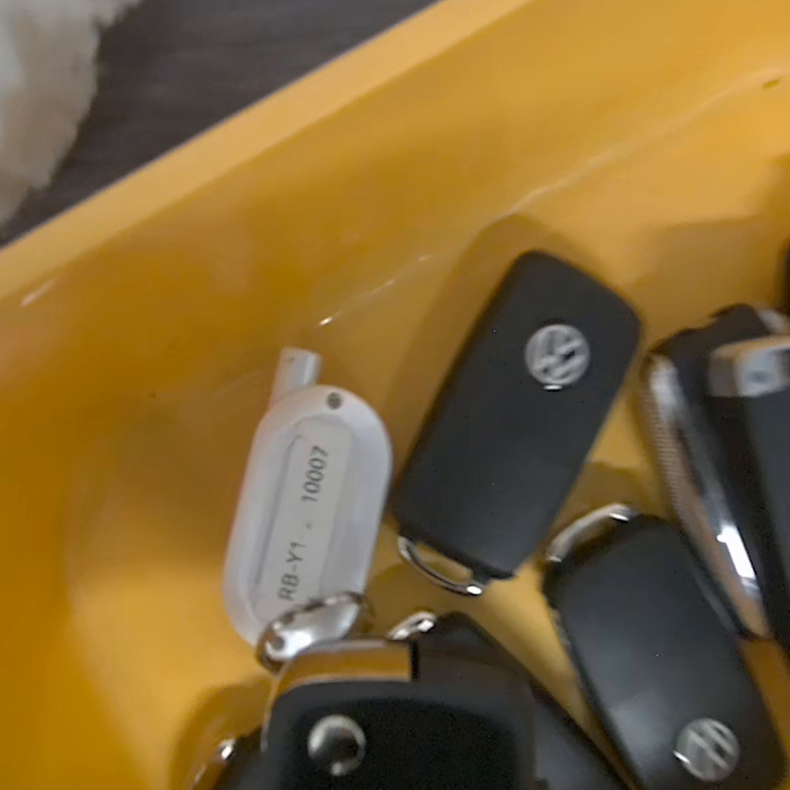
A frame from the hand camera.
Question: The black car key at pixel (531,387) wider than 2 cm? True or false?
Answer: True

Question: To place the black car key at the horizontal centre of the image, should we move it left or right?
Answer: Left

